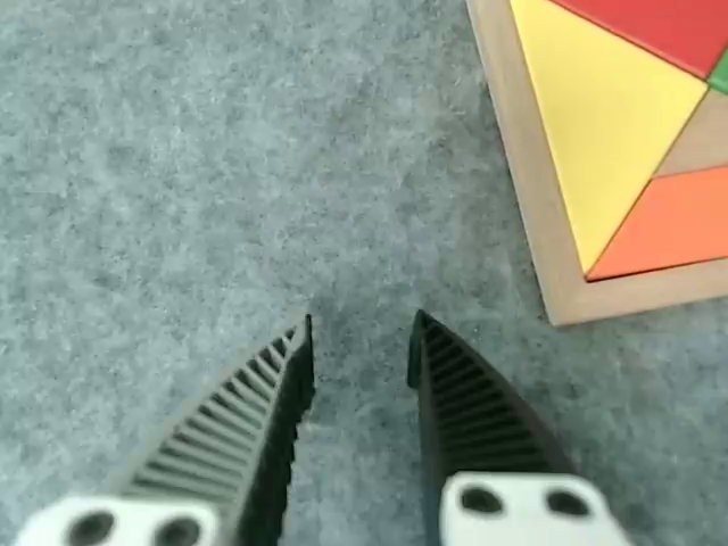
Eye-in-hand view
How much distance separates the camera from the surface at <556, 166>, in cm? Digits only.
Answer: 15.0
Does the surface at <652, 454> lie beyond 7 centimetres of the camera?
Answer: Yes.
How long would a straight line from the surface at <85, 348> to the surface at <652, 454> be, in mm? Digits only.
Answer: 169
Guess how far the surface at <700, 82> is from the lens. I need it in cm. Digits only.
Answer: 15.0
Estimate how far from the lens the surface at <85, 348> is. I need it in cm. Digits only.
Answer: 16.1
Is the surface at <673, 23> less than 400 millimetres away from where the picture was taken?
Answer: Yes.
